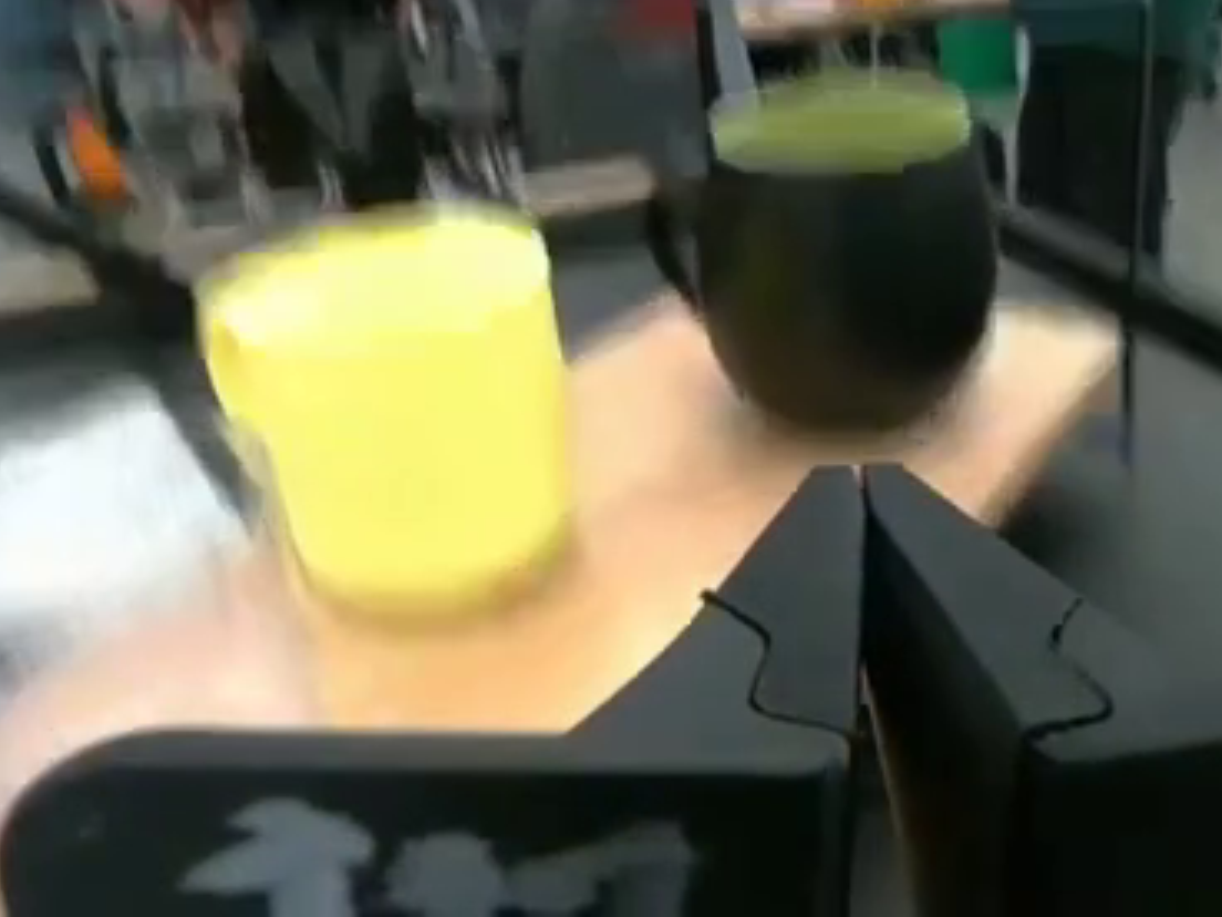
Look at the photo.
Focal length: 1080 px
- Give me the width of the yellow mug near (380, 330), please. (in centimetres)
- About 8.2 cm.
